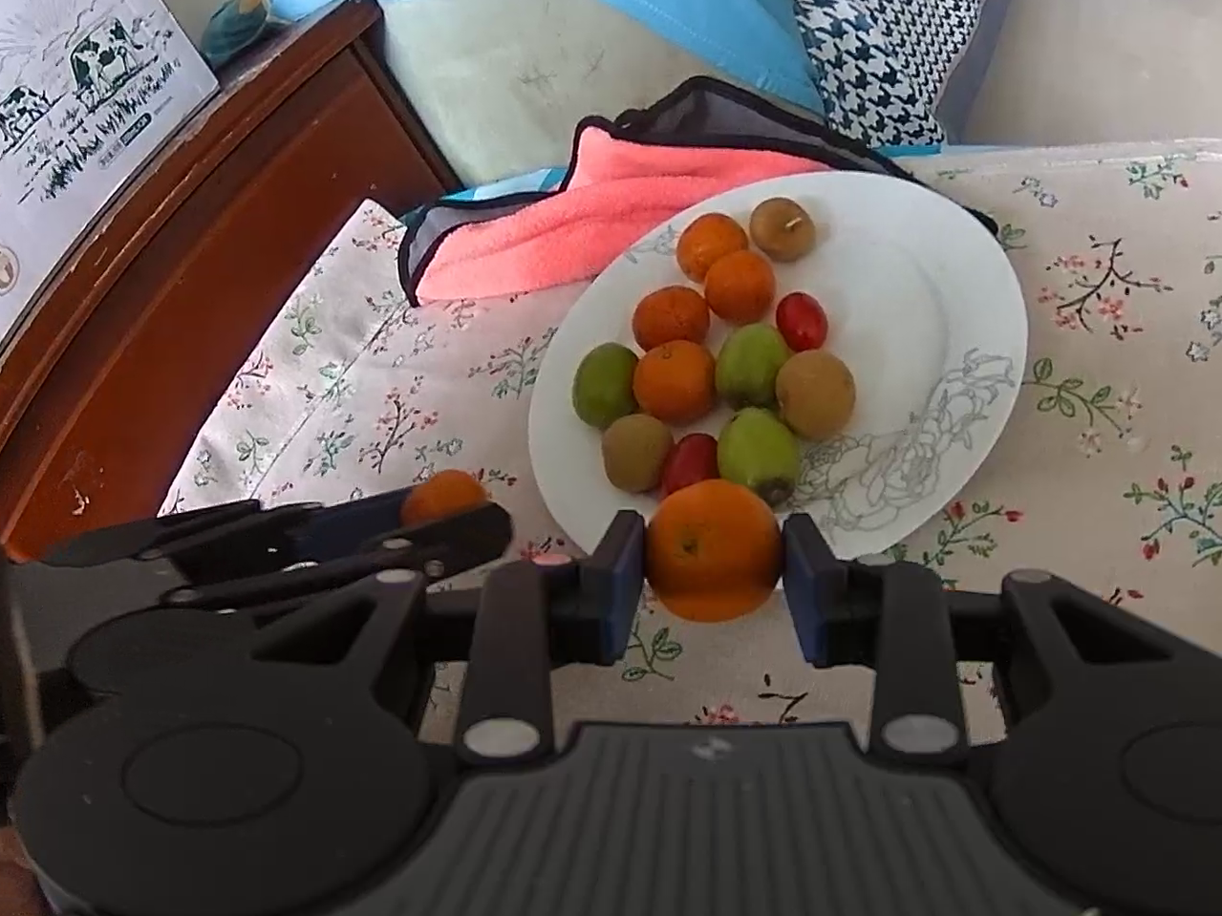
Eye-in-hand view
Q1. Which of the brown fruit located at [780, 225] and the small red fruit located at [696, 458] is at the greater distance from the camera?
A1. The brown fruit

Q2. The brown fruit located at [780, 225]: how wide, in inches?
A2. 1.2 inches

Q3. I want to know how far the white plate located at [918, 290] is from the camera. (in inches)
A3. 10.7 inches

